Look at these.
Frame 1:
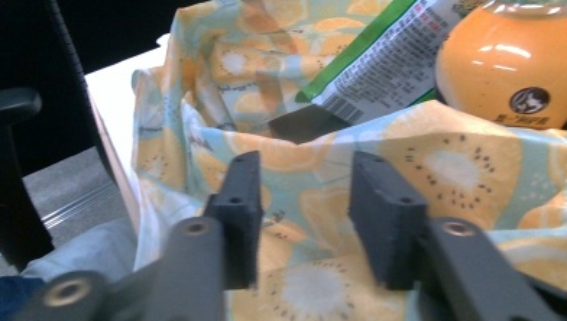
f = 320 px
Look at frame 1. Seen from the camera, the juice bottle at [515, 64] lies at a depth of 10.7 cm.
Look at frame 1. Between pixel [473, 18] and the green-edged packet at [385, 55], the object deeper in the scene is the green-edged packet at [385, 55].
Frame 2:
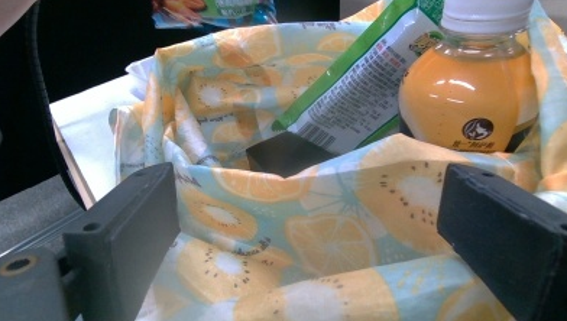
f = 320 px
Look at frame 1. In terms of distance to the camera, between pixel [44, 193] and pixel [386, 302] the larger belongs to pixel [44, 193].
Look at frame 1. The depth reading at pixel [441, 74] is 13.4 cm.
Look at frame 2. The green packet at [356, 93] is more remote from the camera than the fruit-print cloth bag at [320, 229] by 5.3 cm.
